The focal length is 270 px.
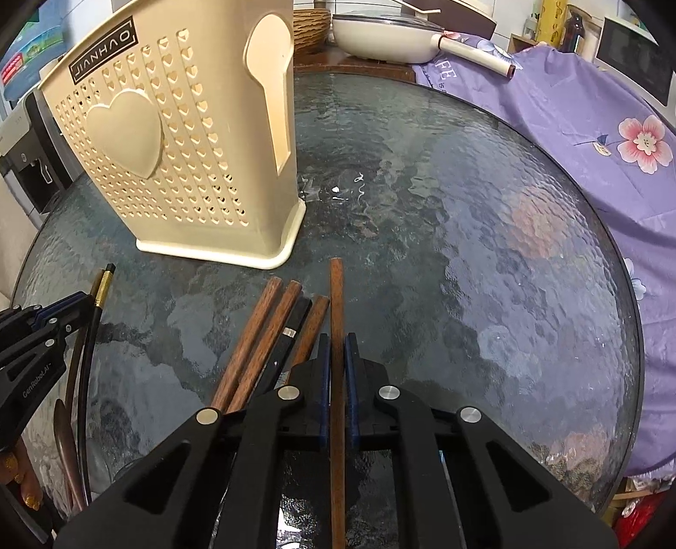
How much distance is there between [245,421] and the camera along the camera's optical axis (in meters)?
0.061

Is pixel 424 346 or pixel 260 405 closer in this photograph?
pixel 260 405

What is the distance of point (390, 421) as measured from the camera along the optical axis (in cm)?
6.7

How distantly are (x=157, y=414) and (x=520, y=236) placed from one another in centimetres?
28.3

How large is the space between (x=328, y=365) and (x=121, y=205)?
0.164 metres

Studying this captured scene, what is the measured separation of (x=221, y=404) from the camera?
4.28 inches

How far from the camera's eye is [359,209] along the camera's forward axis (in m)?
0.189

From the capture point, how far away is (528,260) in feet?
0.545

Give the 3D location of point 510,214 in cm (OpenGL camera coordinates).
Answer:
(15.2, 5.2, -19.3)

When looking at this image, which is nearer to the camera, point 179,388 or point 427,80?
point 179,388

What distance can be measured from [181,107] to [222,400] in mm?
129

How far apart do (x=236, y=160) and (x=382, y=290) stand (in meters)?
0.104

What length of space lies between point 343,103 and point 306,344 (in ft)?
1.065

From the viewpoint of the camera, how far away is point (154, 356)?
0.126m

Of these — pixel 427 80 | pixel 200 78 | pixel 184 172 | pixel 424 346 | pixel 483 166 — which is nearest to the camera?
pixel 200 78

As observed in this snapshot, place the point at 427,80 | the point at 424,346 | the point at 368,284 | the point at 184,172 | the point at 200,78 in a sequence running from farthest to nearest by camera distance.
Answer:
1. the point at 427,80
2. the point at 368,284
3. the point at 424,346
4. the point at 184,172
5. the point at 200,78

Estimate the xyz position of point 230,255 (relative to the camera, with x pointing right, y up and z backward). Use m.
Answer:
(-0.067, 0.012, -0.157)

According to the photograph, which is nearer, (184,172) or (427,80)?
(184,172)

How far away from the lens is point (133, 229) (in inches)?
5.95

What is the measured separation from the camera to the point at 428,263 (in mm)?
163

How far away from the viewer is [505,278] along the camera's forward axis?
15.7cm

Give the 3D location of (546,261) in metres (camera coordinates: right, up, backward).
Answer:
(0.170, 0.010, -0.166)
